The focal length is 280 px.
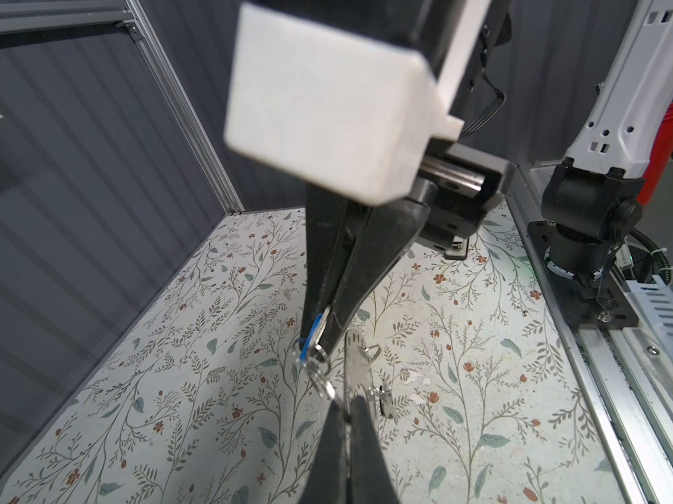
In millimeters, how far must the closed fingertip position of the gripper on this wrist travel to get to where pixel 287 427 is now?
298

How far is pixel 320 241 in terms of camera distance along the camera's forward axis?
123 mm

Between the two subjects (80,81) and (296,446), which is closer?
(296,446)

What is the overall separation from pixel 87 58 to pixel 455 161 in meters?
0.728

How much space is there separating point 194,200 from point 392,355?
25.46 inches

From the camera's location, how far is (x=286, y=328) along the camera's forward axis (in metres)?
0.461

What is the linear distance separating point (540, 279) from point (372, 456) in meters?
0.441

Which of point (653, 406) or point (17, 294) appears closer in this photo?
point (653, 406)

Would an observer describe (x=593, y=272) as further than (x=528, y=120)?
No

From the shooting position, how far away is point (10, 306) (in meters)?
0.436

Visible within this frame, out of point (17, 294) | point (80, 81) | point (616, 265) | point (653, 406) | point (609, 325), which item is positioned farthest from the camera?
point (80, 81)

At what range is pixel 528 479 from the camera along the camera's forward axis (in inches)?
9.97

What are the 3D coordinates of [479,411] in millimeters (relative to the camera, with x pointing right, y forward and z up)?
(156, 303, -162)

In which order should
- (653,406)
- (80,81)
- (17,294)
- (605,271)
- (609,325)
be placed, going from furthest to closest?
(80,81)
(17,294)
(605,271)
(609,325)
(653,406)

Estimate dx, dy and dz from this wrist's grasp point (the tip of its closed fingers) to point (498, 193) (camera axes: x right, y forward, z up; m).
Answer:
(0.060, 0.014, 0.072)

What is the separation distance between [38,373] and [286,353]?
398 millimetres

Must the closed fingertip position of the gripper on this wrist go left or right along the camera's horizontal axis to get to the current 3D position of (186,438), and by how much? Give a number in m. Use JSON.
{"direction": "left", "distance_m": 0.195}

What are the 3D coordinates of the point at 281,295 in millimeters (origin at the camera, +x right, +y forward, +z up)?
(-99, 519, -75)

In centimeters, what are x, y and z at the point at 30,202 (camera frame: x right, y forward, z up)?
(-47.8, 45.9, 7.2)

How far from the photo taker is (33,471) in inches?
15.45

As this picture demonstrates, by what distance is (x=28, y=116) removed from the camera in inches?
18.15

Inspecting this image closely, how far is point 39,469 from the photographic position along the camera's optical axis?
0.393 metres

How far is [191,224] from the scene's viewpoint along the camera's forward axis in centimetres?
75.0

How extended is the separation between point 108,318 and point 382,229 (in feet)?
2.137

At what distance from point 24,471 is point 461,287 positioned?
2.140ft

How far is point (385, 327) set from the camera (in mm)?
412

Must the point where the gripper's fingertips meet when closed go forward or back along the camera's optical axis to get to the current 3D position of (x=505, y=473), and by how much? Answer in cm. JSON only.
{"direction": "forward", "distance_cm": 16.7}
